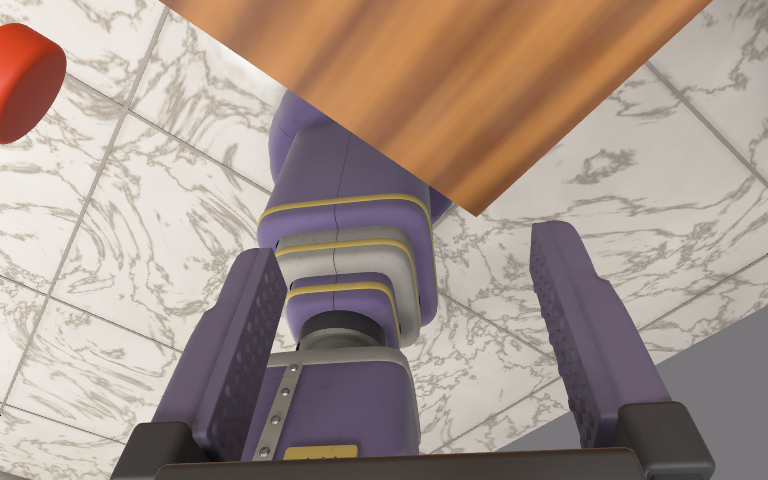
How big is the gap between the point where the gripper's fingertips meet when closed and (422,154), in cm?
20.0

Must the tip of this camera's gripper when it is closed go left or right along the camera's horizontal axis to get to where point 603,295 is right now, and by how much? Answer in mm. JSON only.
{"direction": "right", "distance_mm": 41}

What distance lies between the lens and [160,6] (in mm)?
973

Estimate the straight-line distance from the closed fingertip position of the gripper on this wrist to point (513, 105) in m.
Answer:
0.203

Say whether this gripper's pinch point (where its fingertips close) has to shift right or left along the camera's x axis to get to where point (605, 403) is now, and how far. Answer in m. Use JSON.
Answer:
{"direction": "right", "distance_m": 0.033}

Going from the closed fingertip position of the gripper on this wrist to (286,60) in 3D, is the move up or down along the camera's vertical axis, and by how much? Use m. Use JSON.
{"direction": "up", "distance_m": 0.113}

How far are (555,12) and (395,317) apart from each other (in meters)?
0.456

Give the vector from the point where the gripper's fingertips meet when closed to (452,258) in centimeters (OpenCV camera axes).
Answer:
(19.5, 4.9, 124.2)

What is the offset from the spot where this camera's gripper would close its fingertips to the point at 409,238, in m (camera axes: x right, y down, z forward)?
(0.032, -0.007, 0.554)

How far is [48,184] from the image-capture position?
1.258m

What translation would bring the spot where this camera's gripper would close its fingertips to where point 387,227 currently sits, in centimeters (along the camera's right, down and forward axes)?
(0.0, -2.3, 53.3)

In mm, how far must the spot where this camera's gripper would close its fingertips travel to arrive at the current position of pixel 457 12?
191

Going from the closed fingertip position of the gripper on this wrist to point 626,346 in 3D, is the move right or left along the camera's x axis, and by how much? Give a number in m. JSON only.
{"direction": "right", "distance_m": 0.040}

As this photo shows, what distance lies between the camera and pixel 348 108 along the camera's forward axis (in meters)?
0.300

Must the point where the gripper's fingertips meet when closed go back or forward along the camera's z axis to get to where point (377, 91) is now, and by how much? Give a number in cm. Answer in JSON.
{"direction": "forward", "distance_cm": 16.2}

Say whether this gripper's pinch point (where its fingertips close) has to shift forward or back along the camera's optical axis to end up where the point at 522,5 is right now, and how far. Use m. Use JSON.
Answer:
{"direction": "forward", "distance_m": 0.130}

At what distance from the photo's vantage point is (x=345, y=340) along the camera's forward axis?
58.4cm

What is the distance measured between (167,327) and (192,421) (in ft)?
5.559

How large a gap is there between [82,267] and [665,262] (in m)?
1.739

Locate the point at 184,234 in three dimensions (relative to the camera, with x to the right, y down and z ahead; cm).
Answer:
(-57.2, -1.6, 134.9)
